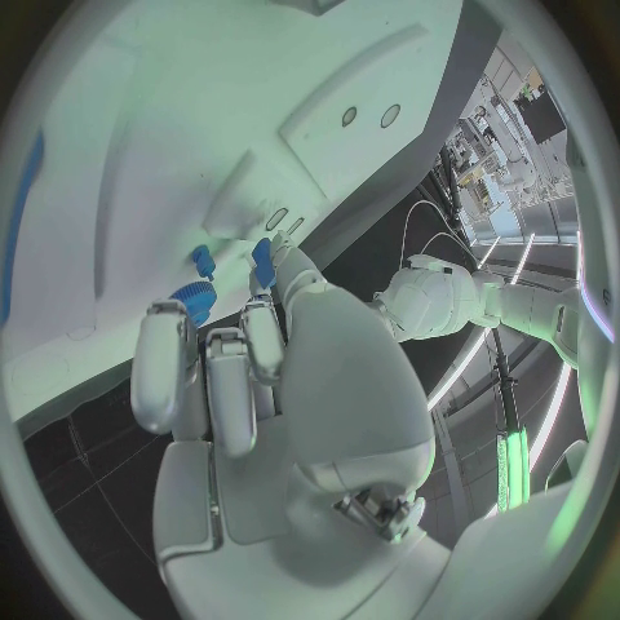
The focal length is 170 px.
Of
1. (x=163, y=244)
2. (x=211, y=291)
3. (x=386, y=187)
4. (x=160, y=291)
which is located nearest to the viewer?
(x=163, y=244)

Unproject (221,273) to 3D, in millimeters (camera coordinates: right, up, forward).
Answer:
(-85, 30, 166)

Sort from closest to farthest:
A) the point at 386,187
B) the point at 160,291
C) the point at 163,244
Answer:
the point at 163,244 → the point at 160,291 → the point at 386,187

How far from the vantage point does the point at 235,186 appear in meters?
0.09

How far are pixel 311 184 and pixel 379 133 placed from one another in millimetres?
74

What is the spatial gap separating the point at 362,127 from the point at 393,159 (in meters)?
0.14

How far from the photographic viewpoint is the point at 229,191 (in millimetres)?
88

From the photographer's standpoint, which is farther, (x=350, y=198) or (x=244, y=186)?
(x=350, y=198)

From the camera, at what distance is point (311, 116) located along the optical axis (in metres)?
0.07

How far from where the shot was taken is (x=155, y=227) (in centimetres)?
7.0

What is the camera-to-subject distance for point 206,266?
0.372ft

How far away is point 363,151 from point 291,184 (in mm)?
77

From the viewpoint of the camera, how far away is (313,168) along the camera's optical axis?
0.376ft

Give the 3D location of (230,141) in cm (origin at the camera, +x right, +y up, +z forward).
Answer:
(-3.6, 6.6, 6.5)

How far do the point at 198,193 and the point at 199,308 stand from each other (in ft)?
0.31

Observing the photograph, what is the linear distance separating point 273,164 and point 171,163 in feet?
0.20

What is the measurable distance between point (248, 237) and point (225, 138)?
0.08m

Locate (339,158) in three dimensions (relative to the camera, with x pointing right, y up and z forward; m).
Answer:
(0.029, 0.099, 0.121)

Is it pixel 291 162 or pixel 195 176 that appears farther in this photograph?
pixel 291 162

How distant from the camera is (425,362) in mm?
1052

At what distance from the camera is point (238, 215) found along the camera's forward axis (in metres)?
0.11

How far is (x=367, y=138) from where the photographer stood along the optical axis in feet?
0.38

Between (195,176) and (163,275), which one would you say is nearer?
(195,176)
